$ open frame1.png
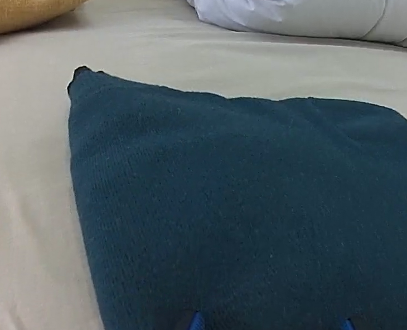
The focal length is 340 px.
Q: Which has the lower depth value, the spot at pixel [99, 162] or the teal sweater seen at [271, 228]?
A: teal sweater seen at [271, 228]
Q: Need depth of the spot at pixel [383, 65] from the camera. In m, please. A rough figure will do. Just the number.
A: 0.43
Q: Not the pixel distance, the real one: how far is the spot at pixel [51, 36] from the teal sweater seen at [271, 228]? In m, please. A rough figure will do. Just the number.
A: 0.38
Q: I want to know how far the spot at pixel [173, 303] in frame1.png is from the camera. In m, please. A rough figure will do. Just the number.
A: 0.14
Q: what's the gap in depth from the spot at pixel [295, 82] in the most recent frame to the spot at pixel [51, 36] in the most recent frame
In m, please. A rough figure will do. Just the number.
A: 0.06
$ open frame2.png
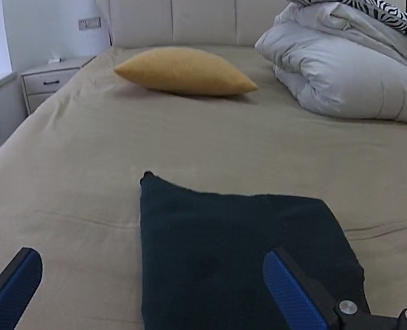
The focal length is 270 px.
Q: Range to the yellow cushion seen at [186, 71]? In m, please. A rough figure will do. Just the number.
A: 0.73
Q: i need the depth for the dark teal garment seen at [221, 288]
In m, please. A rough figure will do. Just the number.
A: 0.23
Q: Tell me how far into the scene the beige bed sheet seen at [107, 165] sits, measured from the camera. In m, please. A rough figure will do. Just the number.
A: 0.44
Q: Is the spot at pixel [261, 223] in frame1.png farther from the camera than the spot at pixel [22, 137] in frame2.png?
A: nope
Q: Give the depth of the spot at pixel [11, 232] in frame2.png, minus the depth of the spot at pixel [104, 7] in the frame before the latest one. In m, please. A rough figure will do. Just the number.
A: -0.24
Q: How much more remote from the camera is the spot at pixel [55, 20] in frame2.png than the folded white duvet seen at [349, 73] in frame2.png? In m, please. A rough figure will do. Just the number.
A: 1.08
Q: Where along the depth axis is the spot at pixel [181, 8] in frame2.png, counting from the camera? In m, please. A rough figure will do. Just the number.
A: 1.63
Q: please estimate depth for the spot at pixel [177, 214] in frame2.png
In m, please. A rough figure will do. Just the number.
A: 0.30
